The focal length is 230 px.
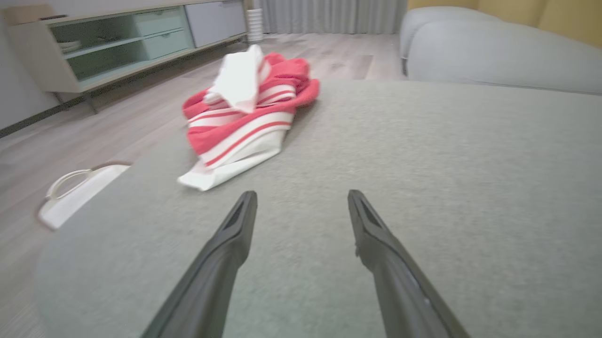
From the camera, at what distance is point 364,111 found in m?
0.28

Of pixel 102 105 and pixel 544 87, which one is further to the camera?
pixel 102 105

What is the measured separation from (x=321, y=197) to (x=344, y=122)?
4.75 inches

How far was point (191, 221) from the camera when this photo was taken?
0.18 metres

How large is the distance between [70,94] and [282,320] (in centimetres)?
211.7

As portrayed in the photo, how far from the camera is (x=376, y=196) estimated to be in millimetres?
180

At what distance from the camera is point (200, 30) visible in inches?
77.10

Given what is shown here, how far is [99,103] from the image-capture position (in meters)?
1.49

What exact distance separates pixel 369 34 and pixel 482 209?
369.7cm

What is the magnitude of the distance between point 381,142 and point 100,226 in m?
0.26

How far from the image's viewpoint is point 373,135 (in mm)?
241

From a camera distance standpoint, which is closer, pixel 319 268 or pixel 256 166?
pixel 319 268

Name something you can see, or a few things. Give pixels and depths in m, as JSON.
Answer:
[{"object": "pale curtain", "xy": [329, 13], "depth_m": 3.156}, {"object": "low sideboard", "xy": [117, 42], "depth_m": 1.405}, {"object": "garment", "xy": [244, 122], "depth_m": 0.218}]

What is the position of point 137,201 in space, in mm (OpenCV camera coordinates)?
(-150, 20, 207)

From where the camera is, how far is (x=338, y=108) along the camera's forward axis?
11.76 inches

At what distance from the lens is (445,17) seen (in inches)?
50.65

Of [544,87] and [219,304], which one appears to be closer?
[219,304]

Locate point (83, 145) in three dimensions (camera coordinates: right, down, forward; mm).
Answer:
(-1034, -163, 1050)
